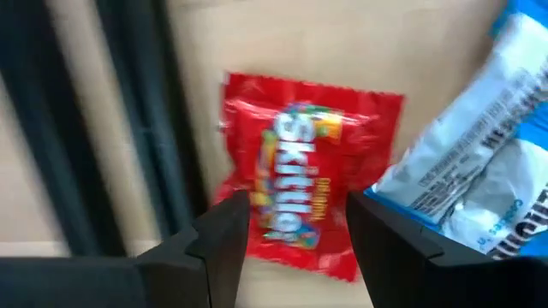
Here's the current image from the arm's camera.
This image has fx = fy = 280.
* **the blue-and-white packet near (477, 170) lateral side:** Right
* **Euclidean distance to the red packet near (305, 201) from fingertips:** 0.003 m
